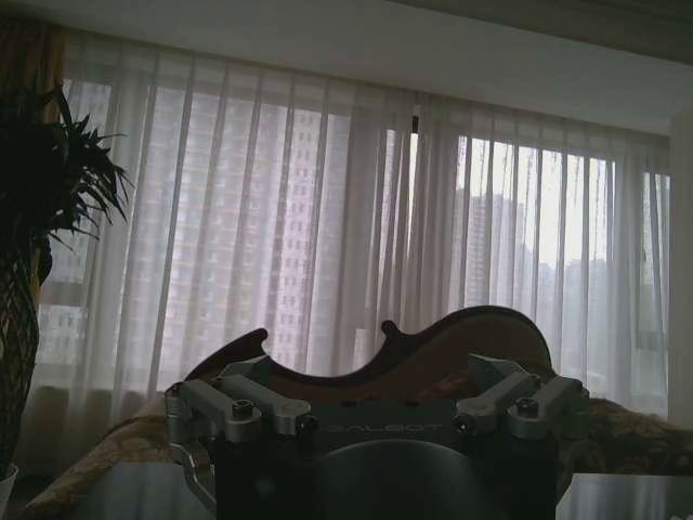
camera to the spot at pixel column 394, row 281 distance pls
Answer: about 254.5 centimeters
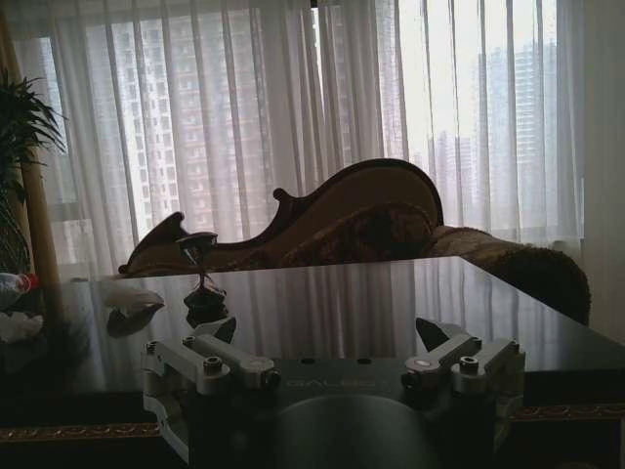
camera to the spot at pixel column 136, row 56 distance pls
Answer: about 249.9 centimeters
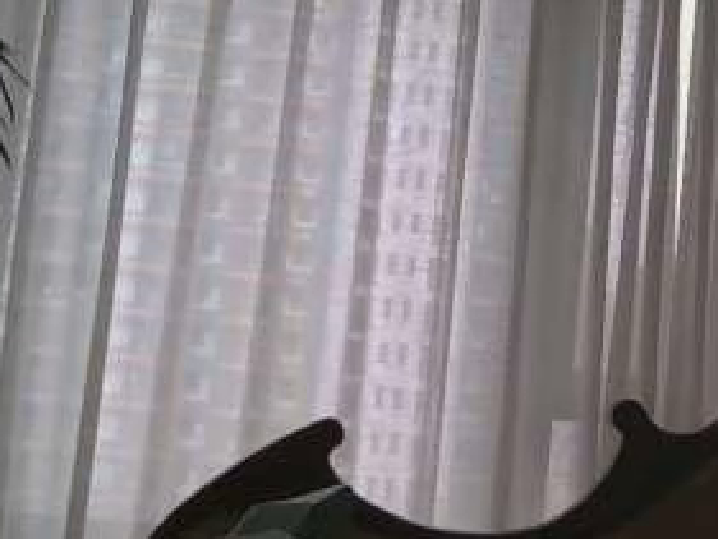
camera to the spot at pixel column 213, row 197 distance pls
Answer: about 245.2 centimeters
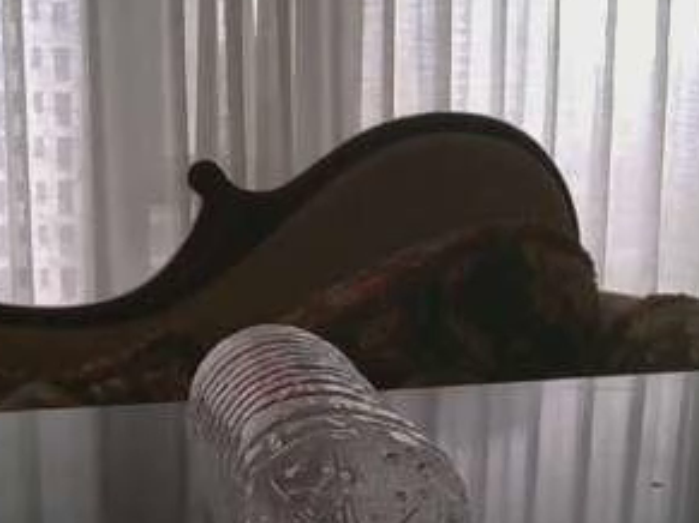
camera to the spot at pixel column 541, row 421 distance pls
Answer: about 49.1 centimeters
